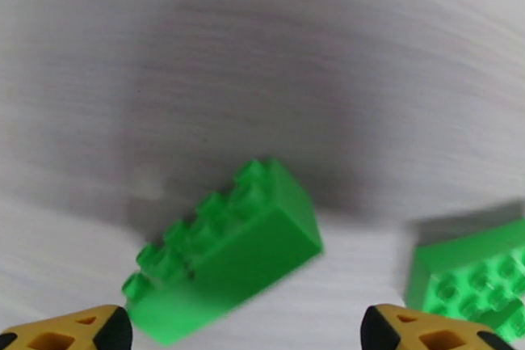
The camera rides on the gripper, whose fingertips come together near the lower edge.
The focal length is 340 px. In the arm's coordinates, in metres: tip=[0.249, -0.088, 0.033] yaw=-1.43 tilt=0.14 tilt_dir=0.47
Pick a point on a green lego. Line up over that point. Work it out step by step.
Green lego: at (249, 234)
Where the gripper would land: (246, 268)
Error right in the picture ≈ 0.001 m
Error up in the picture ≈ 0.034 m
Picture right, in the arm's axes = (cos(yaw), sin(yaw)) = (cos(-1.43), sin(-1.43)) = (0.140, -0.990)
Picture up, in the arm's axes = (-sin(yaw), cos(yaw)) = (0.990, 0.140)
Move = error right × picture right + error up × picture up = 0.001 × (0.140, -0.990) + 0.034 × (0.990, 0.140) = (0.034, 0.004) m
Target = tip + move = (0.249, -0.088) + (0.034, 0.004) = (0.283, -0.084) m
Distance to move = √(0.034² + 0.004²) = 0.034 m
Already lined up (within 0.02 m)? 0.034 ≥ 0.02, so no
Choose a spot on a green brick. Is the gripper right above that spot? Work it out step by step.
Green brick: at (468, 276)
Where the gripper would land: (246, 268)
Error right in the picture ≈ 0.084 m
Error up in the picture ≈ 0.005 m, ignoring height (the point only appears below the landing spot because of the viewpoint)
Picture right, in the arm's axes = (cos(yaw), sin(yaw)) = (cos(-1.43), sin(-1.43)) = (0.140, -0.990)
Picture up, in the arm's axes = (-sin(yaw), cos(yaw)) = (0.990, 0.140)
Move = error right × picture right + error up × picture up = 0.084 × (0.140, -0.990) + 0.005 × (0.990, 0.140) = (0.017, -0.082) m
Target = tip + move = (0.249, -0.088) + (0.017, -0.082) = (0.266, -0.170) m
Distance to move = √(0.017² + (-0.082)²) = 0.084 m
Lined up (within 0.02 m)? 0.084 ≥ 0.02, so no
